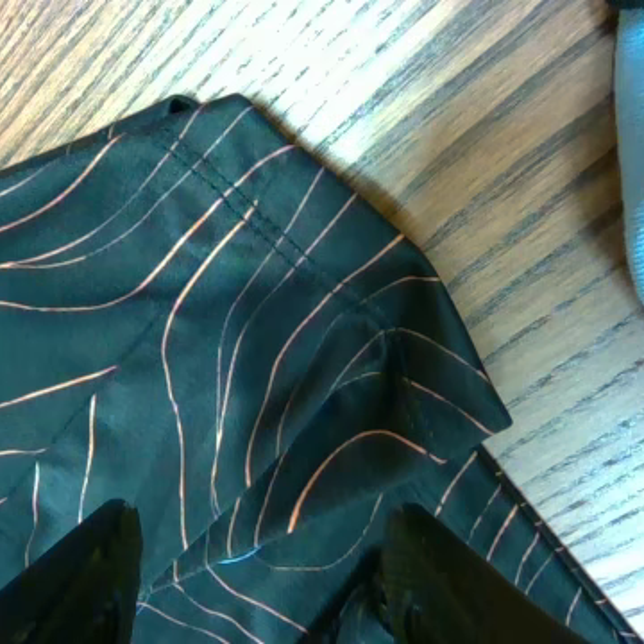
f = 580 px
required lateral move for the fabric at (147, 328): left
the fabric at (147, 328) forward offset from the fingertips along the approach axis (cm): 6.0
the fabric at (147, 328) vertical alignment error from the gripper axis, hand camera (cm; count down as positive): -0.8
